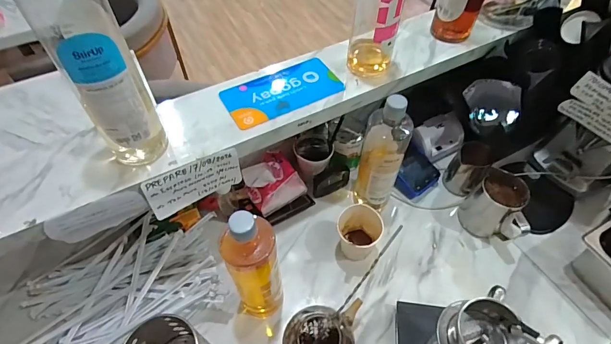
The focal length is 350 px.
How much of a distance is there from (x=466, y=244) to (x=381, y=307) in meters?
0.211

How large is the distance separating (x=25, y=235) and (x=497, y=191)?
2.297 feet

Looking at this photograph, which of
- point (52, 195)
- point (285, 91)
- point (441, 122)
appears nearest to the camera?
point (52, 195)

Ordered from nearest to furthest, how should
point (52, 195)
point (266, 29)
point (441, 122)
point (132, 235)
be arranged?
point (52, 195) < point (132, 235) < point (441, 122) < point (266, 29)

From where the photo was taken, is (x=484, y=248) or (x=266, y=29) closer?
(x=484, y=248)

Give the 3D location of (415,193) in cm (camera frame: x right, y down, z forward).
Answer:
(22.0, 4.4, 70.5)

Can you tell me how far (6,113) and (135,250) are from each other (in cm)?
70.7

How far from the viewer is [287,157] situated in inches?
27.95

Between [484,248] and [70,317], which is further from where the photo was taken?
[484,248]

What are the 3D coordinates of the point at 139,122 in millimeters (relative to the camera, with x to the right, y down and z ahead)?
(-196, -58, 416)

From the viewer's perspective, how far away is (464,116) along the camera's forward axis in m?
0.739

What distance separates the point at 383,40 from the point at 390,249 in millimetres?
366

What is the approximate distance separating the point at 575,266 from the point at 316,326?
0.477m

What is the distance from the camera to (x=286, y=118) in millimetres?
516

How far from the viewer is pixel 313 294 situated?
0.620m

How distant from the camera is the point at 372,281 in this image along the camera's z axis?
2.049 feet

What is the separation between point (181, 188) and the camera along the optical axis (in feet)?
1.574

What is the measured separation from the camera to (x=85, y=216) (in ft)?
1.416

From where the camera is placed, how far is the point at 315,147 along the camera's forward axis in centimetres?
65.8

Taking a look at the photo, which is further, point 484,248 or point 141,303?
point 484,248

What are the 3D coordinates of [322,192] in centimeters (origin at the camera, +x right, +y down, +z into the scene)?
(3.4, 4.3, 72.2)

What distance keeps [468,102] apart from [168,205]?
0.600m

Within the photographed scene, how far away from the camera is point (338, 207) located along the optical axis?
0.696m
